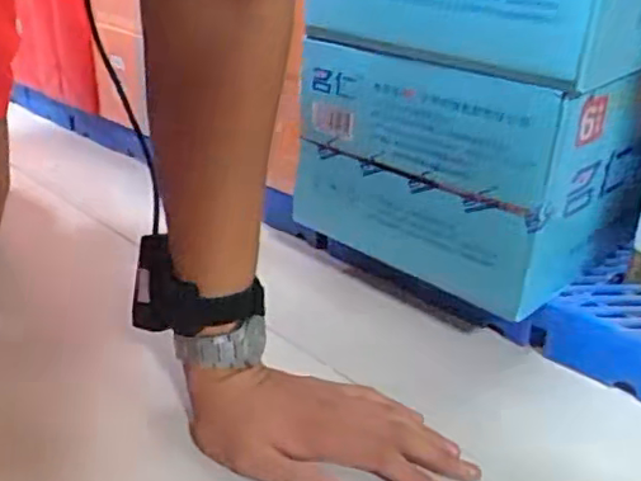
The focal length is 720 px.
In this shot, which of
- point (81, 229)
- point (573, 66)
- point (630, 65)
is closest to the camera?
point (573, 66)

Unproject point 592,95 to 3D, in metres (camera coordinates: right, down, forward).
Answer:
(0.174, -0.093, 0.476)

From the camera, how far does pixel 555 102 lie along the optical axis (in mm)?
459

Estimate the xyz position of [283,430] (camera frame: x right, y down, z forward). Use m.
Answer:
(-0.024, 0.121, 0.456)

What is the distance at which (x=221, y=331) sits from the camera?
1.553 feet

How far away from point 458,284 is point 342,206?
127 mm

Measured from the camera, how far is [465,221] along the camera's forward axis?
20.93 inches

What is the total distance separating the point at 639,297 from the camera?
55.7cm

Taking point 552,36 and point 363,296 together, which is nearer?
point 552,36

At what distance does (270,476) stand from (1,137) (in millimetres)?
421

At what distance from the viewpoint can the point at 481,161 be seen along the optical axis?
50.8 cm

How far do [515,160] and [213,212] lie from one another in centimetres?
20.4

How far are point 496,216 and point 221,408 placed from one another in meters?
0.23

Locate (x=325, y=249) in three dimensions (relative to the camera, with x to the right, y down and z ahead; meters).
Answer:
(0.005, 0.009, 0.724)

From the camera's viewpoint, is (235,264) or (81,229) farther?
(81,229)

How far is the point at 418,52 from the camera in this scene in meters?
0.53

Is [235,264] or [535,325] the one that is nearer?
[235,264]

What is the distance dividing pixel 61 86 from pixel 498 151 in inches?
27.64

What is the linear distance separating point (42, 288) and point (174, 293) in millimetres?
419

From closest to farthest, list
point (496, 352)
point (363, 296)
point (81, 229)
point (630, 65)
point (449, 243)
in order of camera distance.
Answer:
1. point (630, 65)
2. point (449, 243)
3. point (496, 352)
4. point (363, 296)
5. point (81, 229)

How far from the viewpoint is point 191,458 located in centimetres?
52.7

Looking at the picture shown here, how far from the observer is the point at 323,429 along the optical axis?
1.510 feet

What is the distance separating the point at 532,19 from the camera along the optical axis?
1.510ft
